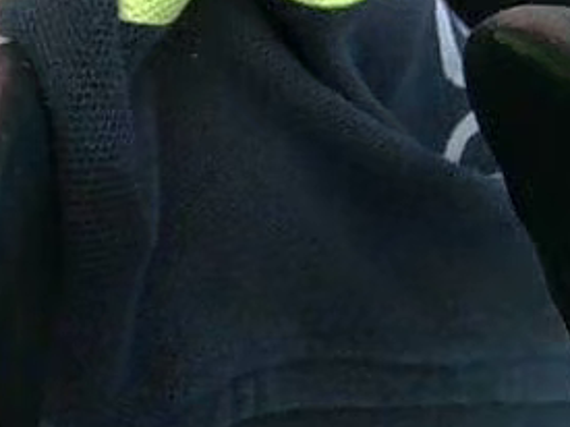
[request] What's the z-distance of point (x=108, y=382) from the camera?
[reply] approximately 98 millimeters
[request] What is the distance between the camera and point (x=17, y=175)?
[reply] approximately 71 millimeters
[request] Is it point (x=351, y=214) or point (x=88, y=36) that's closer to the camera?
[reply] point (x=88, y=36)
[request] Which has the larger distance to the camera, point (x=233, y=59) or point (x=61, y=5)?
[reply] point (x=233, y=59)
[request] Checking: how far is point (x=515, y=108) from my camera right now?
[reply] approximately 95 millimeters
